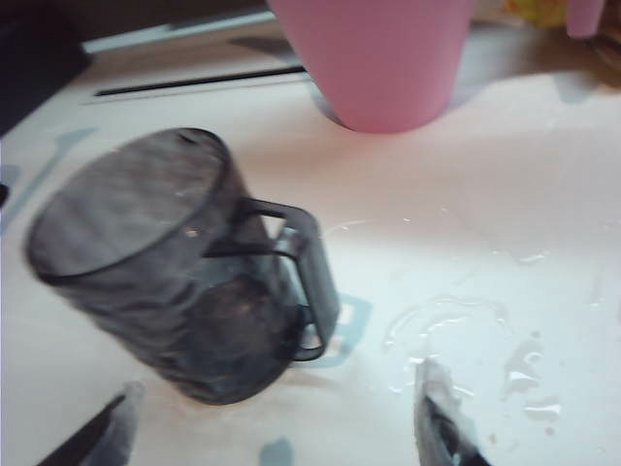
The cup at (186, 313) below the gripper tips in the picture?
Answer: No.
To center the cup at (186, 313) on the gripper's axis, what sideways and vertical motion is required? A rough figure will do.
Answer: Move the gripper 4cm to the left and 2cm down.
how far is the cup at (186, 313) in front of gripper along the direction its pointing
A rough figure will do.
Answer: 5cm or so.
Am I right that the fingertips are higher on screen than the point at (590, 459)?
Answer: Yes.
